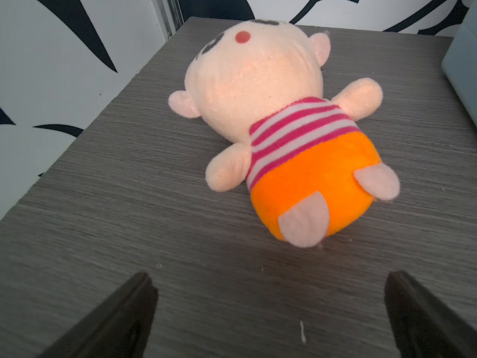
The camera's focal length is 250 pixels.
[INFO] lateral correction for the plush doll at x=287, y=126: right by 0.016 m
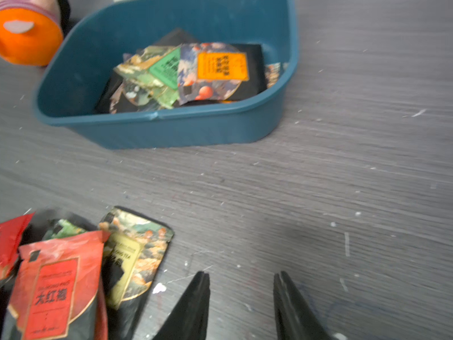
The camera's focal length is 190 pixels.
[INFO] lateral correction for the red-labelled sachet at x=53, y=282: left by 0.148 m
